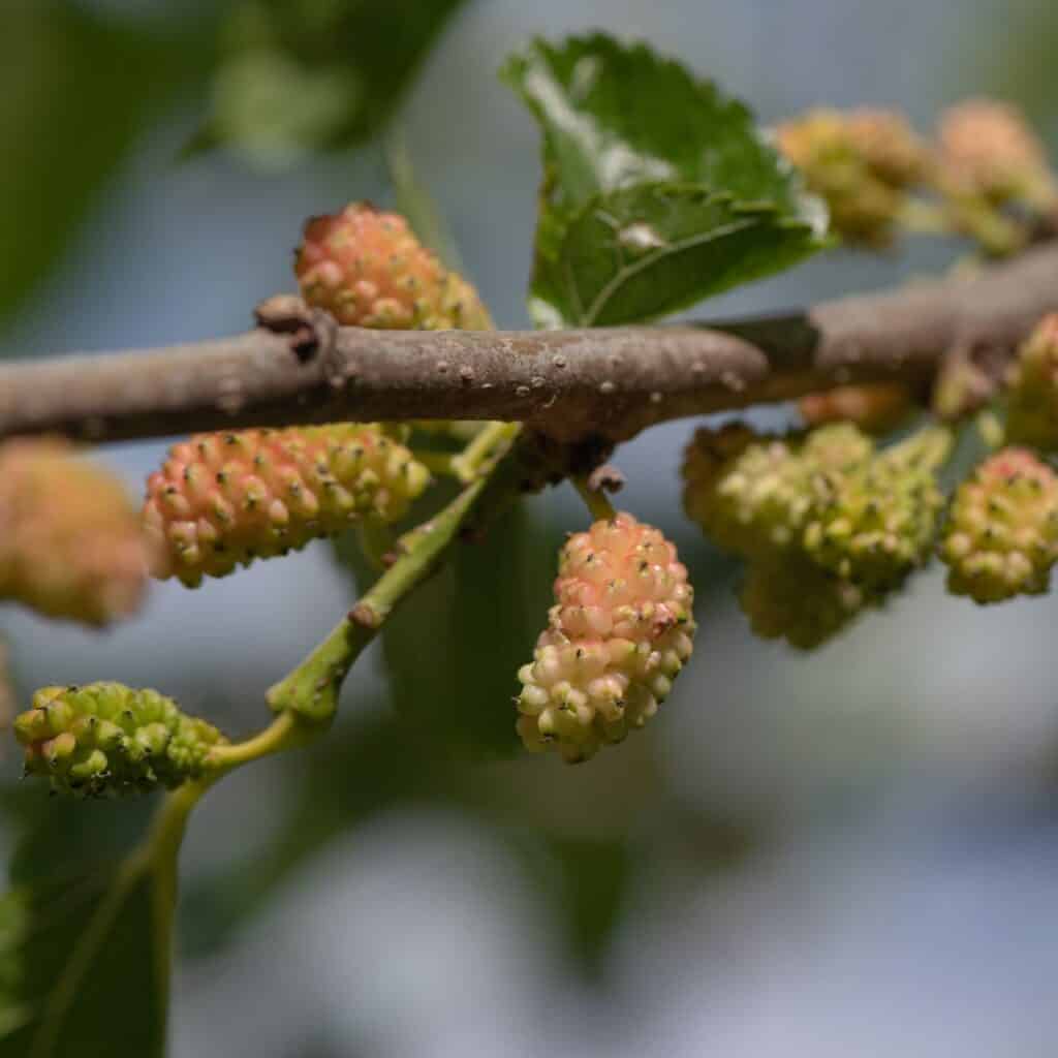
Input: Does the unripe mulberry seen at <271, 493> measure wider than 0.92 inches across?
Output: nope
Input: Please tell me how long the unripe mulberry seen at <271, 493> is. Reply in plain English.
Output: 0.8 inches, roughly.
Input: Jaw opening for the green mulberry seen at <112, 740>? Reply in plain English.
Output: About 0.3 inches, judging by the image.
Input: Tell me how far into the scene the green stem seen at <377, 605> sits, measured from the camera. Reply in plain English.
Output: About 6.8 inches from the camera.
